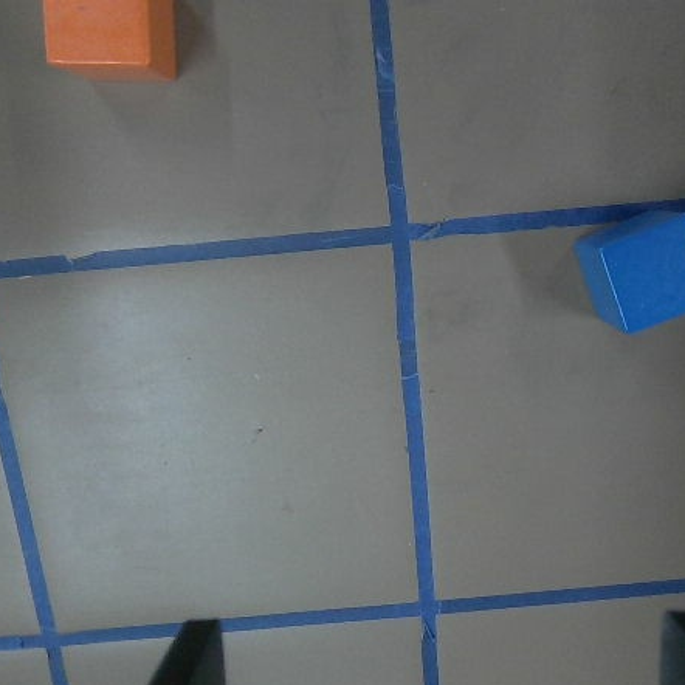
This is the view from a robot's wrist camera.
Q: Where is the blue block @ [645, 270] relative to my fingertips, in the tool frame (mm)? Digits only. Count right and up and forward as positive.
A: (120, 86, 218)
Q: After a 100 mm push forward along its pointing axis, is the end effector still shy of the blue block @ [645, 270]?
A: yes
